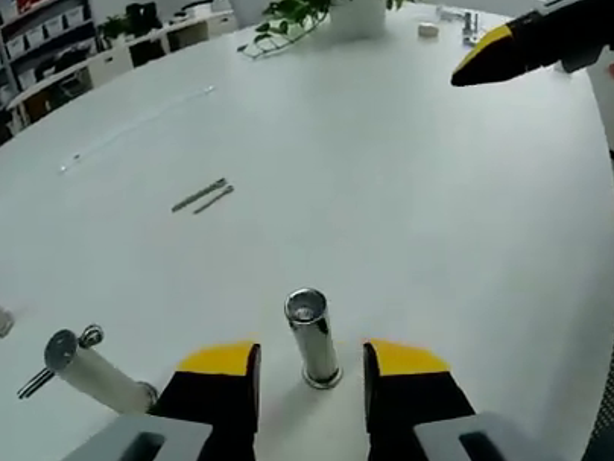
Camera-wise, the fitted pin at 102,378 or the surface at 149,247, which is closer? The fitted pin at 102,378.
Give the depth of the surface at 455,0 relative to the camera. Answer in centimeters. Maybe 159.2 cm.
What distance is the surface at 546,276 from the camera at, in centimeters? It's about 15.8 cm away.
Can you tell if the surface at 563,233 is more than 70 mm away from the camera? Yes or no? Yes.
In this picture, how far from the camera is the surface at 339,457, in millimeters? It's 112 mm away.
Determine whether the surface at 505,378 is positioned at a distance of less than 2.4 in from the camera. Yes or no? No.
